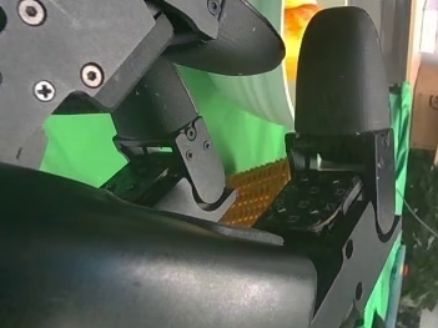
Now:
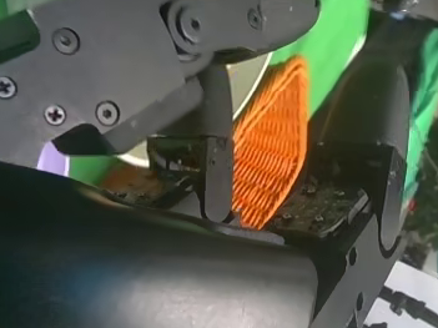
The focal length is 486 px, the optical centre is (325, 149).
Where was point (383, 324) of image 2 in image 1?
out of view
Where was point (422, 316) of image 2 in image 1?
out of view
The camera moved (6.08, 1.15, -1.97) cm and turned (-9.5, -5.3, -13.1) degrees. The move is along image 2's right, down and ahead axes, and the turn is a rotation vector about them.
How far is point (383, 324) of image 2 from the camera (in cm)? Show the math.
Same point in image 1: out of view, so can't triangulate
Depth by eye ≈ 149.1 cm
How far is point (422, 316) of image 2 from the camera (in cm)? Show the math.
Same point in image 1: out of view, so can't triangulate
Depth by eye ≈ 88.4 cm
